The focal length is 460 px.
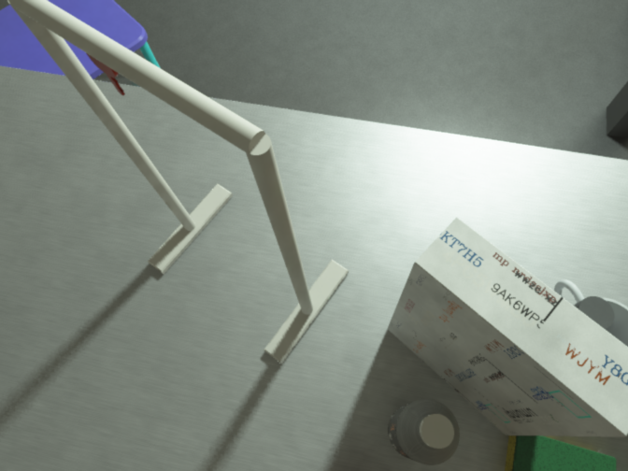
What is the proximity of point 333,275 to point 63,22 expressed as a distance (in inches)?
17.66

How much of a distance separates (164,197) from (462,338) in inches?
15.87

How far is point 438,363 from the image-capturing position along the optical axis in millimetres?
573

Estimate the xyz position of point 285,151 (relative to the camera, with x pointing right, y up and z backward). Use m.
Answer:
(-0.047, 0.138, -0.767)

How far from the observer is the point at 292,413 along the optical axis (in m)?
0.61

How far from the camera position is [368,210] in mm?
716

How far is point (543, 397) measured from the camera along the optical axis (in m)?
0.39

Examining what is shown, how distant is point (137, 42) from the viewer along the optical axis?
1.36 m

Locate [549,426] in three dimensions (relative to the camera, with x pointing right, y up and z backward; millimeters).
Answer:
(223, -181, -435)

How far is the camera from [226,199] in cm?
72.9

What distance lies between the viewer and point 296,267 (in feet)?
1.53

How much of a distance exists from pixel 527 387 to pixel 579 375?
65mm

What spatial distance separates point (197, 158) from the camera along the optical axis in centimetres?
77.2

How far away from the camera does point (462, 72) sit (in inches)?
71.48

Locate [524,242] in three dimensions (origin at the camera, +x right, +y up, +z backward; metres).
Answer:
(0.311, -0.010, -0.680)

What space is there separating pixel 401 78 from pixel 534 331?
1.63m
